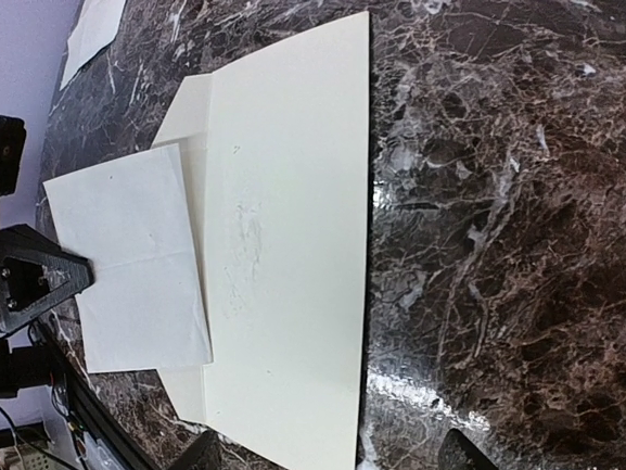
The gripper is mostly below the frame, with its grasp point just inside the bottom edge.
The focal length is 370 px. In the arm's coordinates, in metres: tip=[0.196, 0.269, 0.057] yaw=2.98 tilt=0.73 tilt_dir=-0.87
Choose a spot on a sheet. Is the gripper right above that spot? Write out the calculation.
Sheet: pixel (118, 211)
Spot straight below the gripper: (405, 395)
Offset right in the image ≈ -0.161 m
Offset up in the image ≈ 0.082 m
Image right, in the arm's axes = (cos(yaw), sin(yaw)) = (cos(2.98), sin(2.98)) = (-0.987, 0.161)
Image up, in the arm's axes = (-sin(yaw), cos(yaw)) = (-0.161, -0.987)
Move = offset right × image right + offset up × image up = -0.161 × (-0.987, 0.161) + 0.082 × (-0.161, -0.987) = (0.146, -0.107) m
Goal = tip + move = (0.196, 0.269) + (0.146, -0.107) = (0.342, 0.162) m
Distance to move = √(0.146² + (-0.107)²) = 0.181 m
Lined up (within 0.02 m)? 0.181 ≥ 0.02, so no
